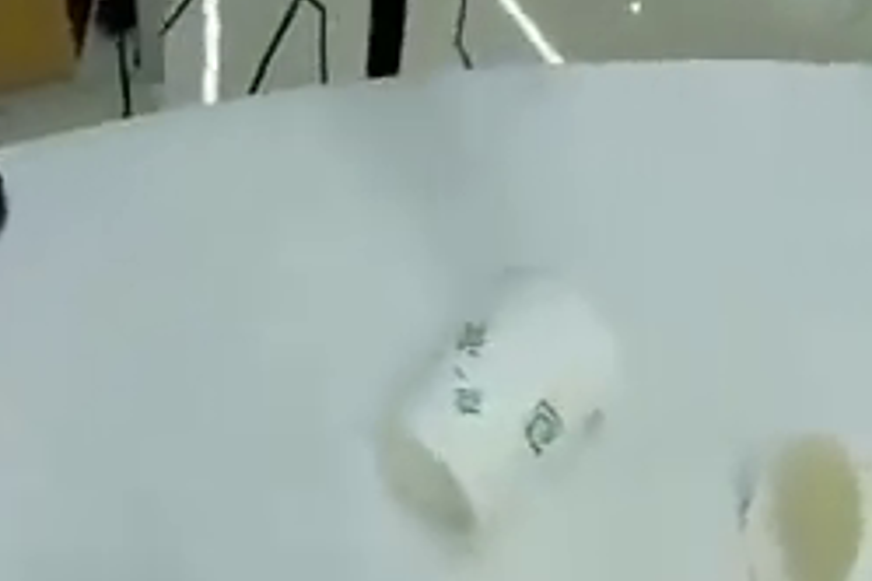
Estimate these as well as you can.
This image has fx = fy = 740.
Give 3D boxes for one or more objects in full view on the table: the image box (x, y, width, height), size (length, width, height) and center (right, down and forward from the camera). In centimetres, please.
- white paper cup: [385, 280, 235, 252]; [8.1, 5.4, 6.5]; [2.4, 5.0, 26.9] cm

